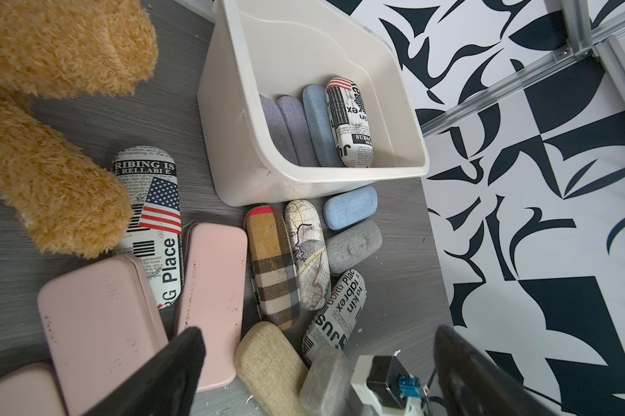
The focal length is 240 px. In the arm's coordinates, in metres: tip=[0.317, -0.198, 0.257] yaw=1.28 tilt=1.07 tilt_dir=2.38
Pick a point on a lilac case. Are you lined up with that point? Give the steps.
Lilac case: pixel (105, 333)
Going straight down, the gripper lands at: (174, 328)
Offset right in the image ≈ -0.061 m
Offset up in the image ≈ -0.003 m
Image right, in the arm's axes = (cos(yaw), sin(yaw)) = (cos(1.28), sin(1.28)) = (0.287, 0.958)
Image up, in the arm's axes = (-sin(yaw), cos(yaw)) = (-0.958, 0.287)
Move = offset right × image right + offset up × image up = -0.061 × (0.287, 0.958) + (-0.003) × (-0.958, 0.287) = (-0.015, -0.059) m
Target = tip + move = (0.317, -0.198) + (-0.015, -0.059) = (0.302, -0.257) m
Distance to move = √((-0.015)² + (-0.059)²) = 0.061 m
Lined up (within 0.02 m)? 0.061 ≥ 0.02, so no
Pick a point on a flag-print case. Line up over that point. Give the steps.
Flag-print case: pixel (143, 165)
Going straight down, the gripper lands at: (174, 328)
Offset right in the image ≈ -0.070 m
Offset up in the image ≈ 0.148 m
Image right, in the arm's axes = (cos(yaw), sin(yaw)) = (cos(1.28), sin(1.28)) = (0.287, 0.958)
Image up, in the arm's axes = (-sin(yaw), cos(yaw)) = (-0.958, 0.287)
Move = offset right × image right + offset up × image up = -0.070 × (0.287, 0.958) + 0.148 × (-0.958, 0.287) = (-0.162, -0.025) m
Target = tip + move = (0.317, -0.198) + (-0.162, -0.025) = (0.155, -0.223) m
Distance to move = √((-0.162)² + (-0.025)²) = 0.164 m
Lined up already (within 0.02 m)? 0.164 ≥ 0.02, so no
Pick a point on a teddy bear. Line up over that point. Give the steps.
Teddy bear: pixel (40, 48)
Going straight down, the gripper lands at: (174, 328)
Offset right in the image ≈ -0.143 m
Offset up in the image ≈ 0.165 m
Image right, in the arm's axes = (cos(yaw), sin(yaw)) = (cos(1.28), sin(1.28)) = (0.287, 0.958)
Image up, in the arm's axes = (-sin(yaw), cos(yaw)) = (-0.958, 0.287)
Move = offset right × image right + offset up × image up = -0.143 × (0.287, 0.958) + 0.165 × (-0.958, 0.287) = (-0.199, -0.090) m
Target = tip + move = (0.317, -0.198) + (-0.199, -0.090) = (0.118, -0.288) m
Distance to move = √((-0.199)² + (-0.090)²) = 0.218 m
Lined up already (within 0.02 m)? 0.218 ≥ 0.02, so no
